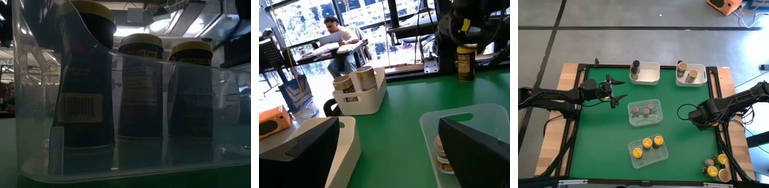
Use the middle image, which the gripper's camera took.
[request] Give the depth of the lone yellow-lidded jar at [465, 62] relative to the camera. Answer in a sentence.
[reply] The z-distance from the camera to the lone yellow-lidded jar at [465, 62] is 52.4 cm.
